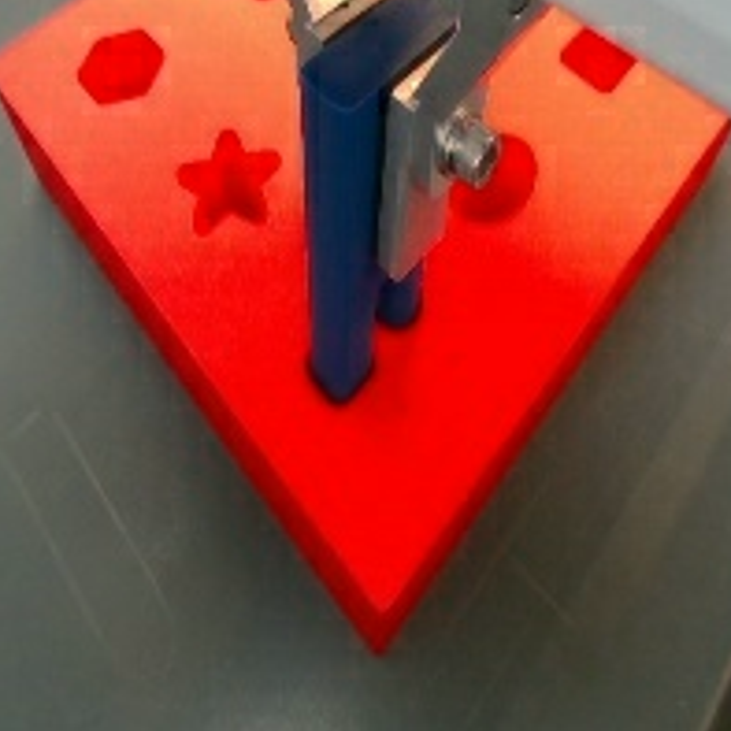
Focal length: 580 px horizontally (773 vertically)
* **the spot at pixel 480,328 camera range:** 7.2 in.
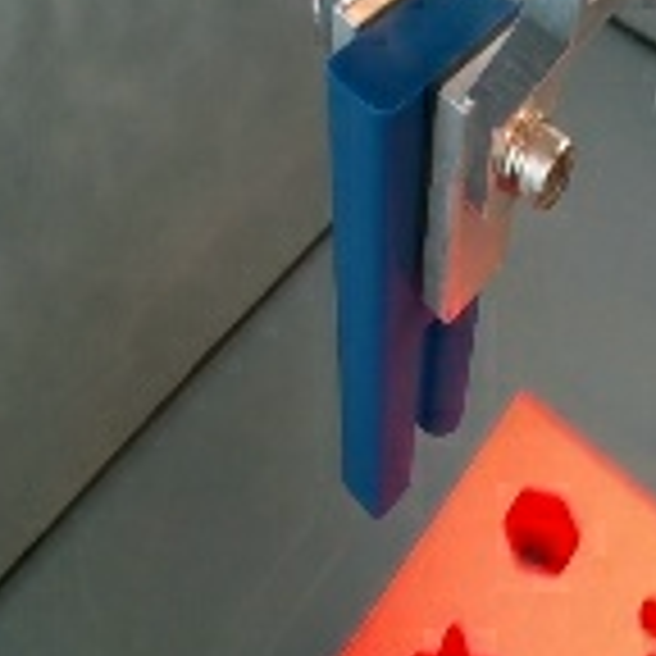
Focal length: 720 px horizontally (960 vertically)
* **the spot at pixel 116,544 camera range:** 15.1 in.
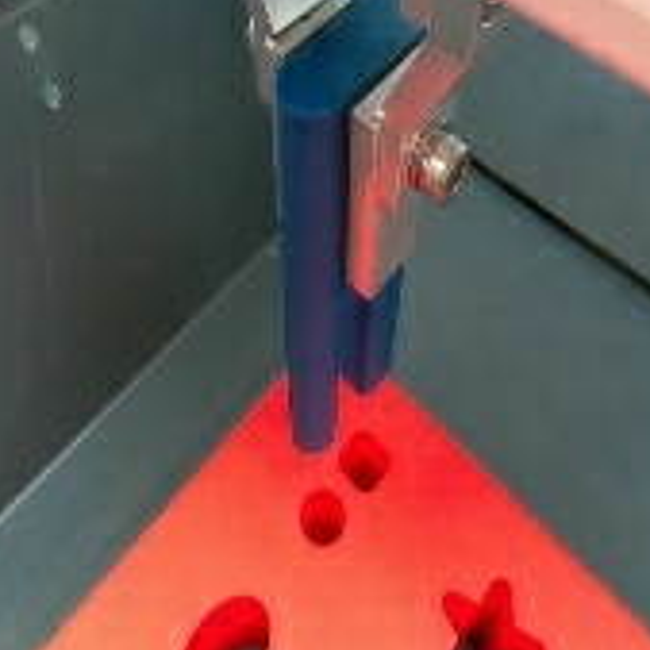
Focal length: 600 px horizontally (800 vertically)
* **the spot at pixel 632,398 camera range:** 12.5 in.
